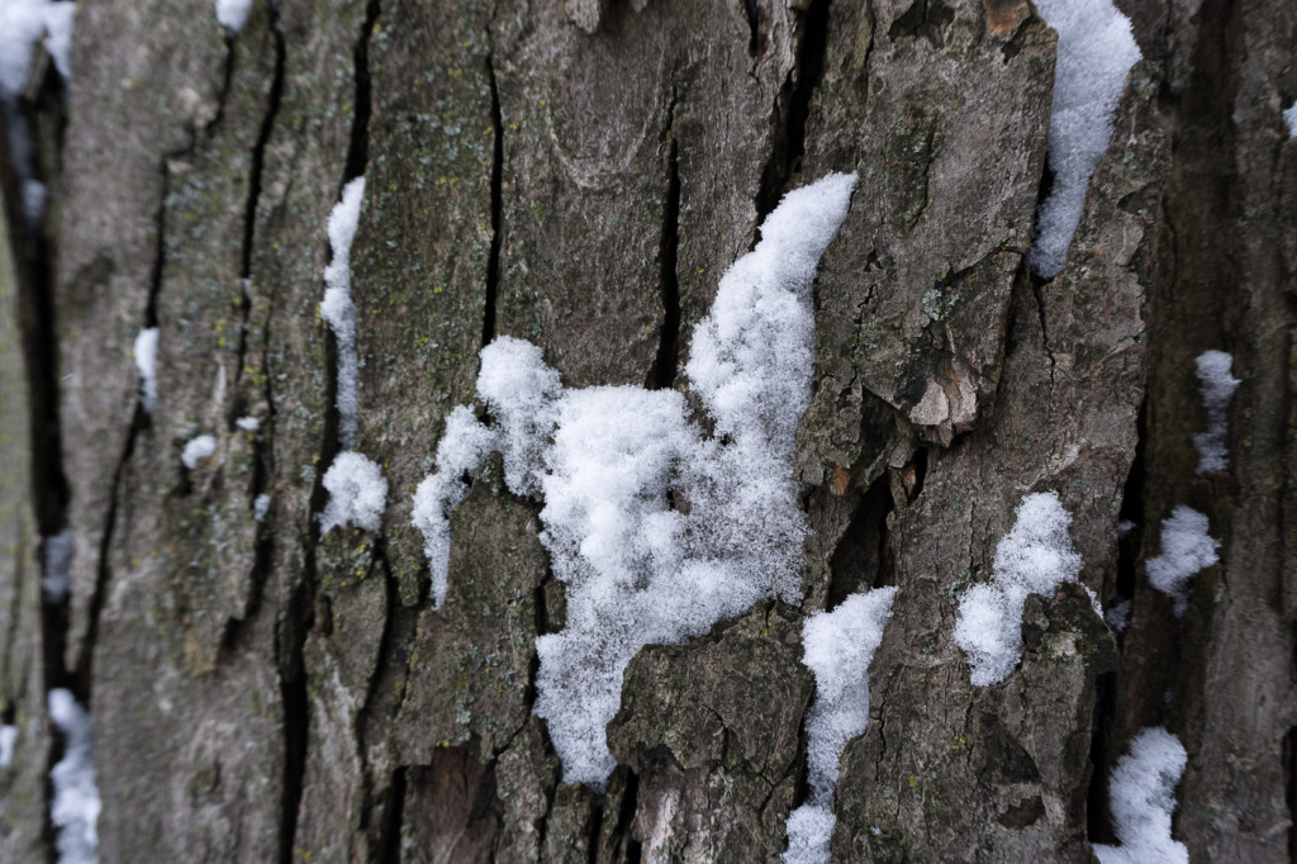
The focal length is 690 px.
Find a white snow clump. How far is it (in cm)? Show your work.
Pixel: (654, 470)
Opposite edges: (535, 708), (835, 174)
Size in pixels = sqrt((835 - 535)**2 + (708 - 174)**2) = 612 px
Real size ~ 11.5 cm
Distance = focal length * real size / size in pixels = 690 * 11.5 / 612 = 13.0 cm
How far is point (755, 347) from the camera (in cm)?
12.7
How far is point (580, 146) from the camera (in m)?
0.129
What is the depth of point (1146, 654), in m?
0.123
